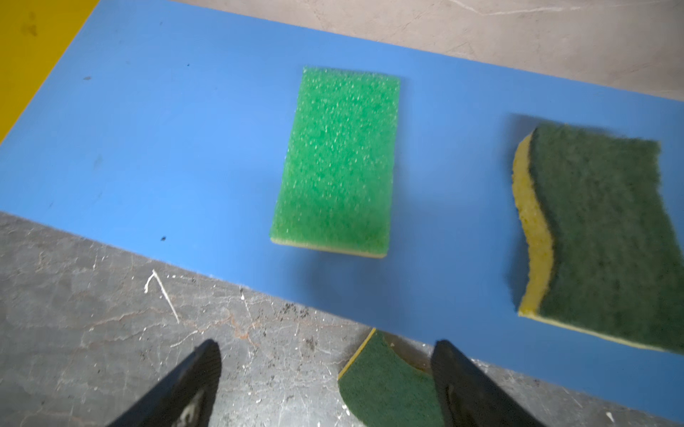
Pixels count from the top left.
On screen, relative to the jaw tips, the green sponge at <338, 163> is higher.
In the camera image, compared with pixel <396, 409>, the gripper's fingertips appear higher.
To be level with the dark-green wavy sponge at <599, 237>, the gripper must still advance 4.6 cm.
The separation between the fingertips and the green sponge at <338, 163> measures 9.5 cm.
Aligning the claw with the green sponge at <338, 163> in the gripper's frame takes 0.9 cm right and 4.7 cm up.
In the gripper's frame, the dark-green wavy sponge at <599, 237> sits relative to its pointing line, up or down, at 2.0 cm up.
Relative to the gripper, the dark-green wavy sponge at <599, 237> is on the right.
